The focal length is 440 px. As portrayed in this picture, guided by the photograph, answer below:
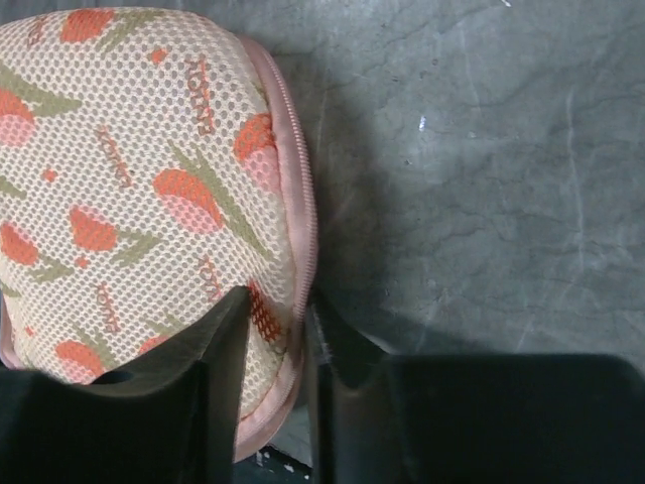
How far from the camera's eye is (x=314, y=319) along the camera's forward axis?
10.9 centimetres

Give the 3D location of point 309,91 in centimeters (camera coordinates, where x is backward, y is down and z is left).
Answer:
(-13.6, -4.7, 0.4)

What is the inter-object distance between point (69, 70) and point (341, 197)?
0.303ft

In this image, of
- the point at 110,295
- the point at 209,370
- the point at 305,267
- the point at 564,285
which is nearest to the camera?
the point at 209,370

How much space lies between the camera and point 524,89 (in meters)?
0.100

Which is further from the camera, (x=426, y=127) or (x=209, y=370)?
(x=426, y=127)

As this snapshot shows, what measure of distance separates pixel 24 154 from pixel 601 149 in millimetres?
168

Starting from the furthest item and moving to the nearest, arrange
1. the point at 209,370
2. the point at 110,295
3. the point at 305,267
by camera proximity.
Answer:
the point at 110,295
the point at 305,267
the point at 209,370

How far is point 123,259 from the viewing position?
0.146 meters

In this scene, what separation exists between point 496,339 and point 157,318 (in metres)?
0.108

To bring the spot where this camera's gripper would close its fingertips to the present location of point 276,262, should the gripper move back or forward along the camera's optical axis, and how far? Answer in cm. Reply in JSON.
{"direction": "back", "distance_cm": 2.0}

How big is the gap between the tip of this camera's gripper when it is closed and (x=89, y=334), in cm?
7.7

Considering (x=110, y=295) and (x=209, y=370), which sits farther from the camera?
(x=110, y=295)

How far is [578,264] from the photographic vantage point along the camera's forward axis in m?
0.103

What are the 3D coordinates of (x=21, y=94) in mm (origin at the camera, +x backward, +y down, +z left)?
(-135, -48, 98)

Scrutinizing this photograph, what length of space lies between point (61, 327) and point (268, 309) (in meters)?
0.092

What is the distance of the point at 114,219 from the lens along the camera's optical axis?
14.2cm

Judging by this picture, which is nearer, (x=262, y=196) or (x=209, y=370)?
(x=209, y=370)

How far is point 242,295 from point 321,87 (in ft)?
0.220

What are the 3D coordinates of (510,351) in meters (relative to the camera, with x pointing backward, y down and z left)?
(-0.119, 0.029, -0.049)

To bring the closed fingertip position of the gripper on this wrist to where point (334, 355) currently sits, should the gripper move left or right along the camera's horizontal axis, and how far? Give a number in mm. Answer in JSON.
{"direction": "right", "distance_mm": 18}

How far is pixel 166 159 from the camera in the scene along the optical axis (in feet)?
0.423

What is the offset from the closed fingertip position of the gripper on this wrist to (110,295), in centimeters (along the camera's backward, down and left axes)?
(-0.4, 0.1, 6.0)

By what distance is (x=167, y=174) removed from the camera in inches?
5.16

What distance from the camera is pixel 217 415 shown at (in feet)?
0.303

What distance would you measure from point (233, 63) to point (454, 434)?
112 millimetres

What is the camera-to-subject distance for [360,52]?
12.2 centimetres
